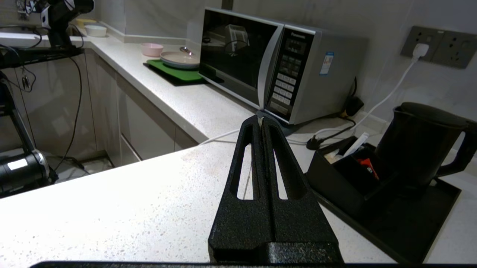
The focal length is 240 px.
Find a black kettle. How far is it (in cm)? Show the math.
Position in the image: (425, 130)
Endpoints: (412, 189), (440, 110)
Size in the image = sqrt((440 - 412)**2 + (189 - 110)**2) = 84 px
True size ~ 17.7 cm
Depth = focal length * true size / size in the image = 240 * 17.7 / 84 = 50.6 cm
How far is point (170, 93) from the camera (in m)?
0.836
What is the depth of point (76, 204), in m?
0.377
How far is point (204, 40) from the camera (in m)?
0.897
